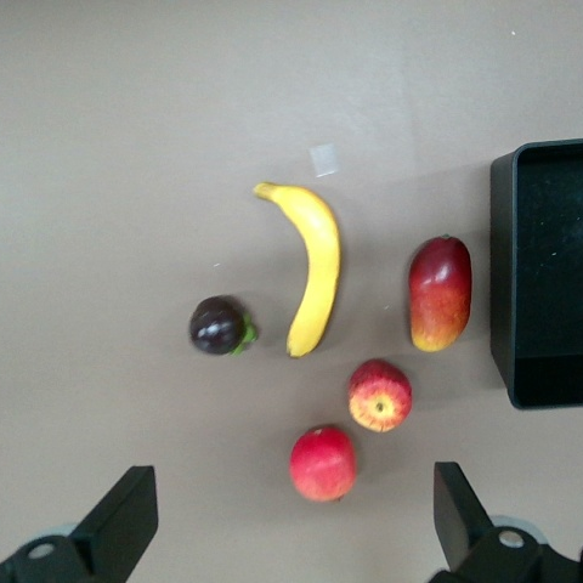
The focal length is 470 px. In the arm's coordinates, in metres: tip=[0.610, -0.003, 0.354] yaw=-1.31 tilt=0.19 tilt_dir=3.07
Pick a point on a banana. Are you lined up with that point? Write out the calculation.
Banana: pixel (309, 213)
Spot straight below the gripper: (338, 269)
Error right in the picture ≈ -0.028 m
Error up in the picture ≈ 0.058 m
Picture right, in the arm's axes = (cos(yaw), sin(yaw)) = (cos(-1.31), sin(-1.31)) = (0.258, -0.966)
Picture up, in the arm's axes = (-sin(yaw), cos(yaw)) = (0.966, 0.258)
Move = error right · picture right + error up · picture up = -0.028 · (0.258, -0.966) + 0.058 · (0.966, 0.258) = (0.049, 0.042) m
Target = tip + move = (0.610, -0.003) + (0.049, 0.042) = (0.659, 0.039) m
Length of the move = √(0.049² + 0.042²) = 0.065 m
Lined up (within 0.02 m)? 0.065 ≥ 0.02, so no
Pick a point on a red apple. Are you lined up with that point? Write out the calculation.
Red apple: pixel (322, 460)
Spot straight below the gripper: (338, 269)
Error right in the picture ≈ -0.020 m
Error up in the picture ≈ -0.207 m
Picture right, in the arm's axes = (cos(yaw), sin(yaw)) = (cos(-1.31), sin(-1.31)) = (0.258, -0.966)
Picture up, in the arm's axes = (-sin(yaw), cos(yaw)) = (0.966, 0.258)
Move = error right · picture right + error up · picture up = -0.020 · (0.258, -0.966) + (-0.207) · (0.966, 0.258) = (-0.205, -0.034) m
Target = tip + move = (0.610, -0.003) + (-0.205, -0.034) = (0.405, -0.037) m
Length of the move = √((-0.205)² + (-0.034)²) = 0.208 m
Lined up (within 0.02 m)? 0.208 ≥ 0.02, so no
